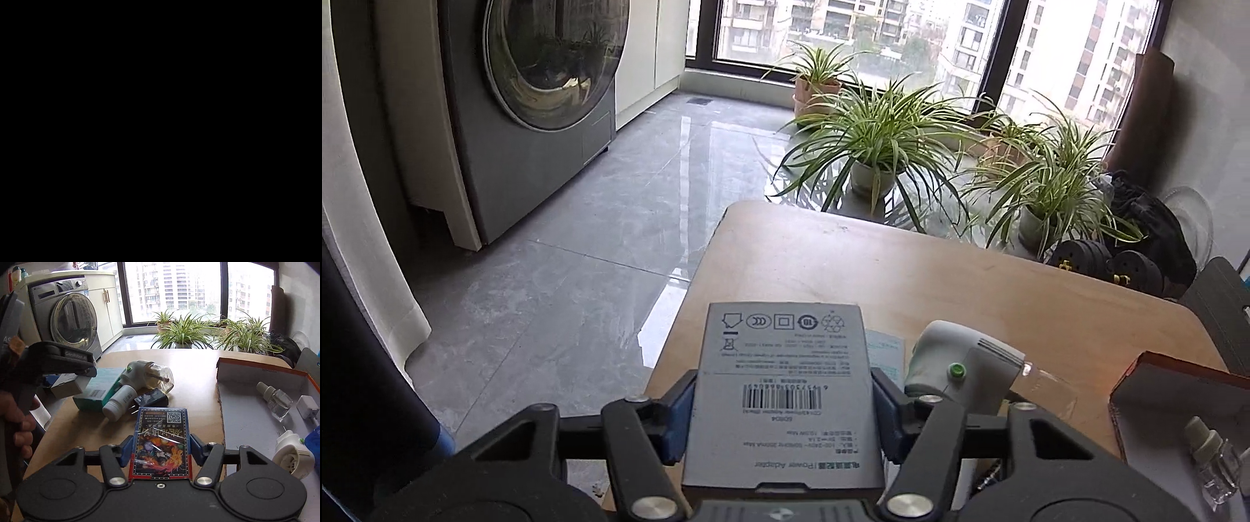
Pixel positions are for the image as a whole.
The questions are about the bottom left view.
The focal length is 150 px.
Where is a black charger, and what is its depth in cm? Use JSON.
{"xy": [152, 399], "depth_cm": 22.3}
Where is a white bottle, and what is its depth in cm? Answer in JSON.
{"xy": [120, 402], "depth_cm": 21.6}
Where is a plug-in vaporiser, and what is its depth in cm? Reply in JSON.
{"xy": [148, 376], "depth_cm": 24.7}
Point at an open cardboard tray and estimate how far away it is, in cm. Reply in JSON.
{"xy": [260, 406], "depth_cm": 21.4}
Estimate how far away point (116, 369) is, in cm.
28.0
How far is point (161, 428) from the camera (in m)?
0.129
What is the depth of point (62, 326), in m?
0.735
